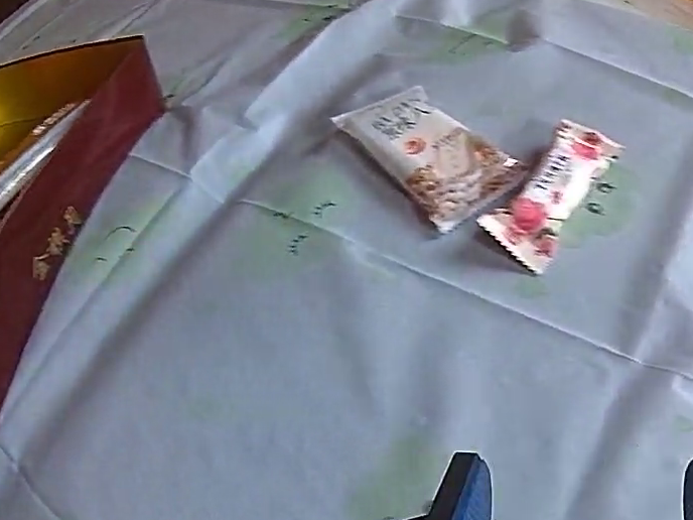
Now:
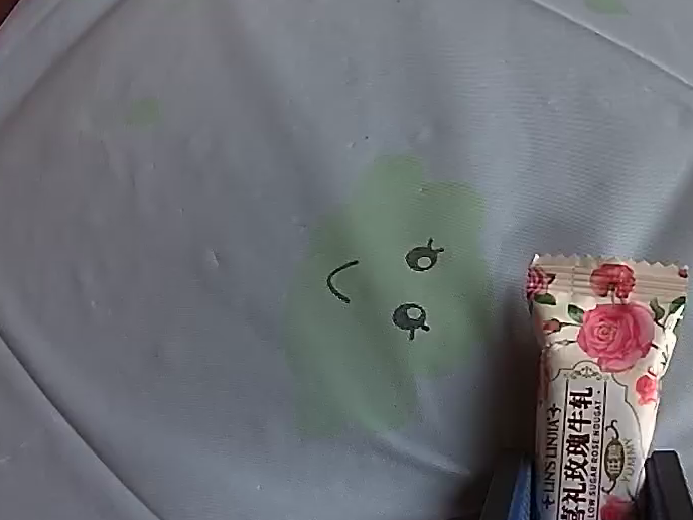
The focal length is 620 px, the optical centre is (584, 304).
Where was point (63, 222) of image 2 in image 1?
[158, 495]
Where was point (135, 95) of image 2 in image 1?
[192, 392]
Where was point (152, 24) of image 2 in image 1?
[188, 328]
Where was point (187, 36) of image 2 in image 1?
[222, 342]
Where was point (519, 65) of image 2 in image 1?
[476, 354]
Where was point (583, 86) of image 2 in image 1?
[524, 365]
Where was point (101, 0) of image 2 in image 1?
[131, 294]
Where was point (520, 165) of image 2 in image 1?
[489, 435]
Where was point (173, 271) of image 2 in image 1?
out of view
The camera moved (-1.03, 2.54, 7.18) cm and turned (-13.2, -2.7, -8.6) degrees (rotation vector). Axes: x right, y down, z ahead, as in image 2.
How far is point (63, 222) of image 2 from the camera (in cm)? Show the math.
Match in image 1: (158, 495)
Lens distortion: too large to triangulate
Depth by eye ≈ 12.3 cm
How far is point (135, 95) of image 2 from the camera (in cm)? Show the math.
Match in image 1: (192, 392)
Lens distortion: too large to triangulate
Depth by eye ≈ 13.9 cm
